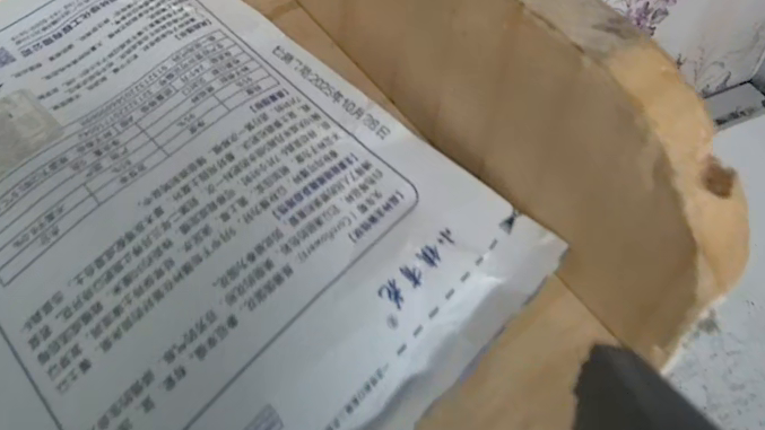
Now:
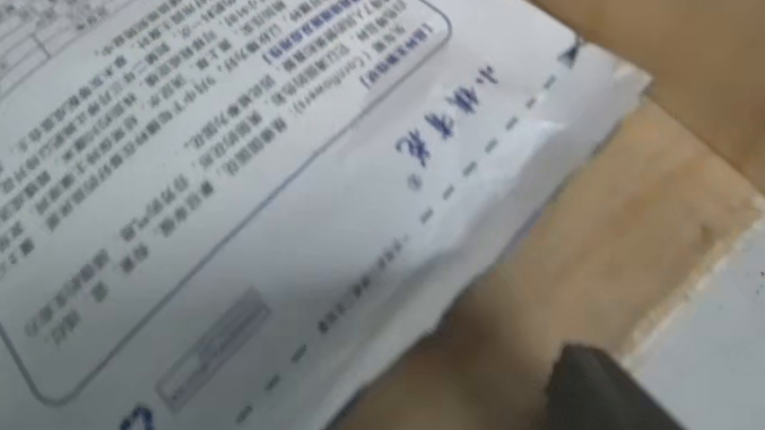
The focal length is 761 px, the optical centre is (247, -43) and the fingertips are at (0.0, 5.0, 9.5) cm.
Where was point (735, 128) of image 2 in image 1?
[624, 314]
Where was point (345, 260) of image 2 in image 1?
[339, 383]
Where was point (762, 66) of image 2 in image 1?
[640, 269]
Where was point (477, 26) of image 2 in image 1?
[438, 195]
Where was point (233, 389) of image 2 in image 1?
out of view
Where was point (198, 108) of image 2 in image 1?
[222, 254]
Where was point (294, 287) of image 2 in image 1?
[300, 404]
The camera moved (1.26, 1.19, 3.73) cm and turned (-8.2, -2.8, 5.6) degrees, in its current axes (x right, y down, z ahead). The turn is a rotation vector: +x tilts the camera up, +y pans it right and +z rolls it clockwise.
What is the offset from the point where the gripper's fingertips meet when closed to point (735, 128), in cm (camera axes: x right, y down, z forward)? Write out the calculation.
In image 1: (624, 314)
Lens distortion: small
Corrected for the turn = (624, 314) rotated by (8.2, 2.8, -5.6) degrees = (678, 158)
Disparity in x = 678 − 735 = -57 px
Pixels from centre = 678 − 247 = 431 px
Depth = (focal length × move right − pixels from centre × move ahead) / disparity = (761 × 1.26 − 431 × 3.73) / (-57) = (958.86 − 1607.63) / (-57) = -648.77 / (-57) = 11.4 cm
Right of the camera ≈ 7.3 cm
Down from the camera ≈ 2.4 cm
Offset = (right, down, depth) − fingertips = (7.3, 2.4, 11.4) − (0.0, 5.0, 9.5) = (7.3, -2.6, 1.9) cm
Is that point where the fingertips would close? no
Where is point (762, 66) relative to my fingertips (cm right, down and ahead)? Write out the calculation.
In image 1: (640, 269)
Lens distortion: small
Corrected for the turn = (640, 269) rotated by (8.2, 2.8, -5.6) degrees = (693, 115)
Disparity in x = 693 − 762 = -69 px
Pixels from centre = 693 − 247 = 446 px
Depth = (focal length × move right − pixels from centre × move ahead) / disparity = (761 × 1.26 − 446 × 3.73) / (-69) = (958.86 − 1663.58) / (-69) = -704.72 / (-69) = 10.2 cm
Right of the camera = (x − centre x) × depth / focal length = (762 − 247) × 10.2 / 761 = 6.9 cm
Down from the camera = (y − centre y) × depth / focal length = (66 − (-43)) × 10.2 / 761 = 1.5 cm
Offset = (right, down, depth) − fingertips = (6.9, 1.5, 10.2) − (0.0, 5.0, 9.5) = (6.9, -3.5, 0.7) cm
Is that point where the fingertips would close? no
